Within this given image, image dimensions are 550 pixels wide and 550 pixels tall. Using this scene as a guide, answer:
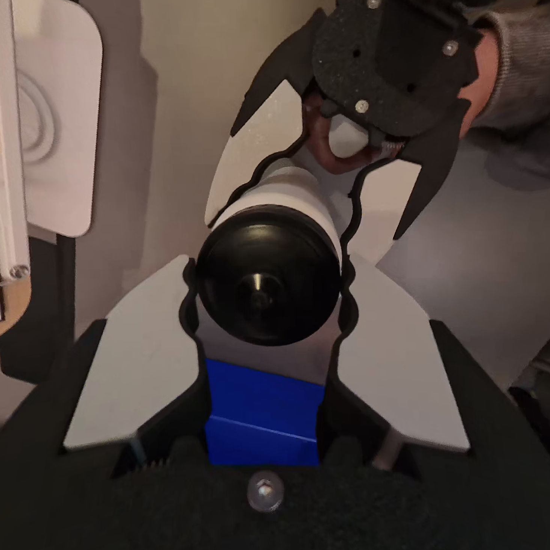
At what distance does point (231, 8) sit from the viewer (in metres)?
0.268

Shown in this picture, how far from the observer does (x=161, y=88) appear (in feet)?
0.973

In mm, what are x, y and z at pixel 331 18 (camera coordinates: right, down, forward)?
(26, -119, 144)

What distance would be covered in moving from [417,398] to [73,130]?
389 mm

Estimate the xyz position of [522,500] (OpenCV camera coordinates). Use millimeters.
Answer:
(42, 38, 51)

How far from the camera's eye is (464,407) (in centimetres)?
6.6

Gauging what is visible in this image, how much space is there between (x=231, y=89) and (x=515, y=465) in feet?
1.077

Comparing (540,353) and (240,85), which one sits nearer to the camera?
(240,85)

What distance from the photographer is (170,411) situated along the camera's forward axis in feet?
0.212

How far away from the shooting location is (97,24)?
28.1 cm

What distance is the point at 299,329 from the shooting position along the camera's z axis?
138 mm

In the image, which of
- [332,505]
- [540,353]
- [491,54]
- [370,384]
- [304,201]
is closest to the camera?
[332,505]

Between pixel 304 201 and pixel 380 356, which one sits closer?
pixel 380 356

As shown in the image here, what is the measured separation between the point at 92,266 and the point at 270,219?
0.347 metres

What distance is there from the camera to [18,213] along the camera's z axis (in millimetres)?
217

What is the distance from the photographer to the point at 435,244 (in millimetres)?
330

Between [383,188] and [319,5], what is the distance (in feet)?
0.684
